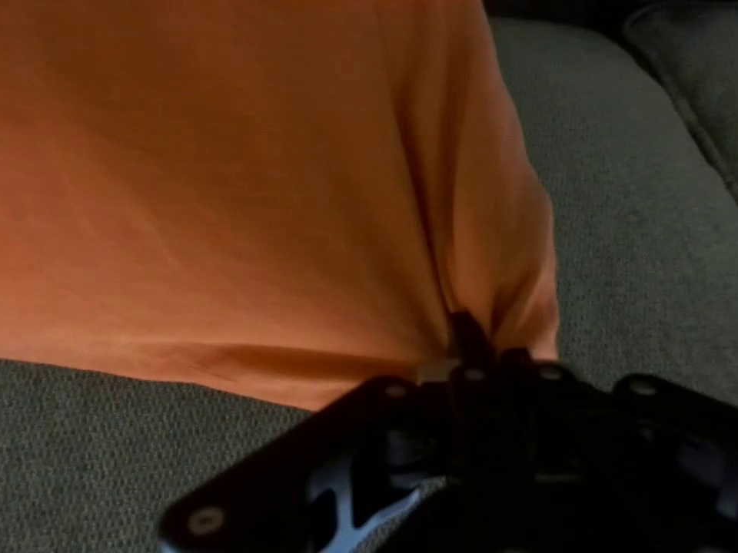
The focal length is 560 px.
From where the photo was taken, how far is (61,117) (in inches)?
7.71

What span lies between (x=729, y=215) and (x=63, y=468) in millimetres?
393

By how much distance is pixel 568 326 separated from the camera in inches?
10.94

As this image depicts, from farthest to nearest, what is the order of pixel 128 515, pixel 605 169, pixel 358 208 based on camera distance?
pixel 605 169
pixel 128 515
pixel 358 208

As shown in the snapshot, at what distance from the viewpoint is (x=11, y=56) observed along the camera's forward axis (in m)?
0.193

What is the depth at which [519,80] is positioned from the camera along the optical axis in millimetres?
378

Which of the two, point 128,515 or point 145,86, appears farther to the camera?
point 128,515

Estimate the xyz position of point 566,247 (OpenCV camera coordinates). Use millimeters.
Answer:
(106, -15, 298)

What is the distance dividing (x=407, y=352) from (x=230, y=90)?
0.360 feet

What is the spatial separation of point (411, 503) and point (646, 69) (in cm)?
46.8

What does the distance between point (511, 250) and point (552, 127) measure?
8.43 inches

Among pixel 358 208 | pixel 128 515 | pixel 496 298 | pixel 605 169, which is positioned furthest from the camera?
pixel 605 169

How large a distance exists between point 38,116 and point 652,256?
29.5cm

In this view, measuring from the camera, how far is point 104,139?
196mm

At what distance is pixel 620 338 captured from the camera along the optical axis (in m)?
0.280

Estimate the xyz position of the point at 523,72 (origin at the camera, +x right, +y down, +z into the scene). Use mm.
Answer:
(106, -140, 386)

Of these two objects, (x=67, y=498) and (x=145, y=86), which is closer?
(x=145, y=86)

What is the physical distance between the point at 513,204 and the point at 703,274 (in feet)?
0.663

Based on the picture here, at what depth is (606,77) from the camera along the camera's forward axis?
408 mm

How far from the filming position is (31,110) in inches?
7.69

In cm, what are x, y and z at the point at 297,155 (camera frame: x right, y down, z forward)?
(-2.4, -4.1, 19.3)

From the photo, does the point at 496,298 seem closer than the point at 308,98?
Yes

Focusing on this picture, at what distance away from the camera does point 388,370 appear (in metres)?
0.176
